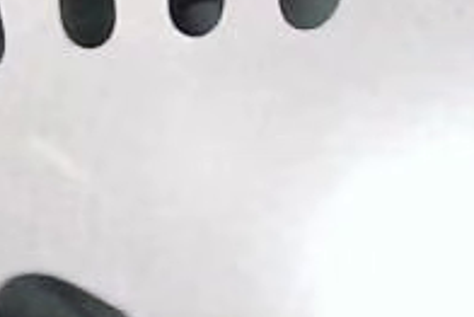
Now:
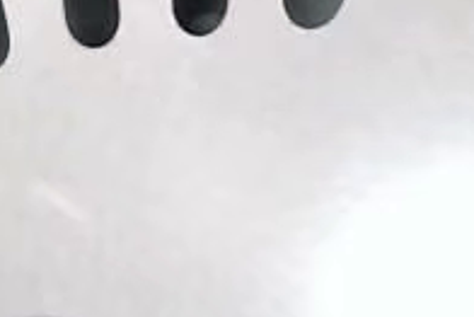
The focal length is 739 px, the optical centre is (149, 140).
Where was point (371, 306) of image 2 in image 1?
[363, 260]
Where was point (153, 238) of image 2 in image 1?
[148, 193]
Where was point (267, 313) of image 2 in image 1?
[260, 267]
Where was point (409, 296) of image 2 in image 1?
[401, 251]
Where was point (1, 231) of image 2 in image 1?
out of view
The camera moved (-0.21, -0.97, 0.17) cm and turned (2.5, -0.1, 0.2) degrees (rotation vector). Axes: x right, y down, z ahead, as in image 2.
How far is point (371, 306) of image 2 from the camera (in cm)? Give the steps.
Same point in image 1: (363, 260)
Lens distortion: small
Without the rotation = (363, 260) rotated by (-2.5, 0.1, -0.2) degrees = (367, 293)
Disparity in y = 293 − 306 = -13 px
Pixels from centre = 293 − 140 = 153 px
Depth = (focal length × move down − pixels from centre × move ahead) ÷ disparity = (739 × (-0.97) − 153 × 0.17) ÷ (-13) = (-716.83 − 26.01) ÷ (-13) = -742.84 ÷ (-13) = 57.1 cm
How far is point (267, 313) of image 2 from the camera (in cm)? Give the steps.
Same point in image 1: (260, 267)
Lens distortion: small
Without the rotation = (260, 267) rotated by (-2.5, 0.1, -0.2) degrees = (263, 300)
Disparity in y = 300 − 313 = -13 px
Pixels from centre = 300 − 140 = 160 px
Depth = (focal length × move down − pixels from centre × move ahead) ÷ disparity = (739 × (-0.97) − 160 × 0.17) ÷ (-13) = (-716.83 − 27.2) ÷ (-13) = -744.03 ÷ (-13) = 57.2 cm
